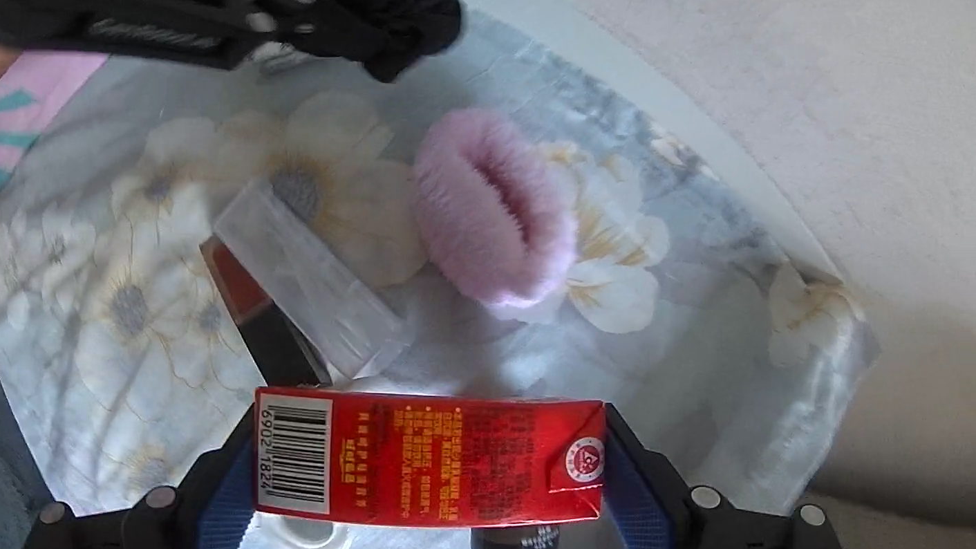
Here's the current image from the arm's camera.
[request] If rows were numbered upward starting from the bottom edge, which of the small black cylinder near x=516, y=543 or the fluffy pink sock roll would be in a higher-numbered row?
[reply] the fluffy pink sock roll
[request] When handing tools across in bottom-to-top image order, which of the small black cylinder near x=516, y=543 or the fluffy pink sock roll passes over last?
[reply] the fluffy pink sock roll
